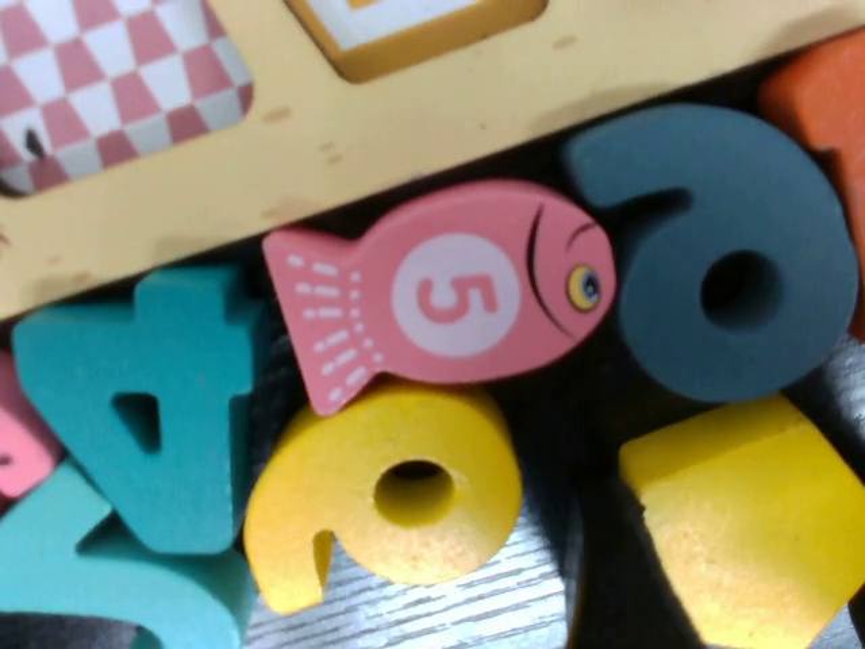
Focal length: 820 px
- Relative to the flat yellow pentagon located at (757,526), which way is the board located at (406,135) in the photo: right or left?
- Left
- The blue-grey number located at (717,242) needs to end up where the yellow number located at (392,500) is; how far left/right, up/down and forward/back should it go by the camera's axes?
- Left by 0.039 m, down by 0.033 m, forward by 0.015 m
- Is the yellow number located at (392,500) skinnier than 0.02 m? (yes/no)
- No
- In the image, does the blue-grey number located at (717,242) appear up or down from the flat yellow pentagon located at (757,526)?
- Up
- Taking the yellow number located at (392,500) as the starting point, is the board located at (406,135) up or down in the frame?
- Up
